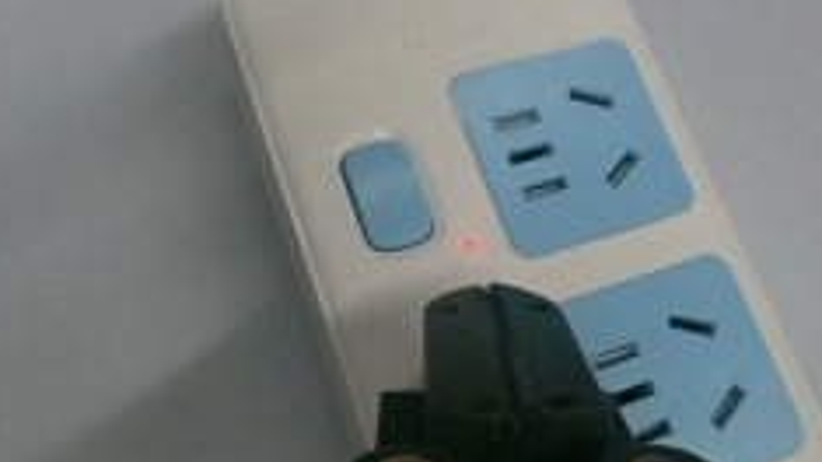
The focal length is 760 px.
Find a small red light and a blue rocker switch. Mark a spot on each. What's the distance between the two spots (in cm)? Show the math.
Small red light: at (470, 246), depth ~ 11.9 cm
Blue rocker switch: at (386, 194), depth ~ 12.0 cm
Offset in the image plane ~ 1.6 cm
Depth offset = 12.0 - 11.9 = 0.1 cm
Straight-line distance = sqrt(offset in the image plane**2 + depth offset**2) = sqrt(1.6**2 + 0.1**2) = 1.6 cm
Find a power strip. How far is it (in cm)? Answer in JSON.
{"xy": [411, 40], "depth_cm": 12.8}
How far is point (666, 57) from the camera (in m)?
0.171
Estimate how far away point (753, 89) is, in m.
0.172
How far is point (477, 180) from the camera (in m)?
0.123
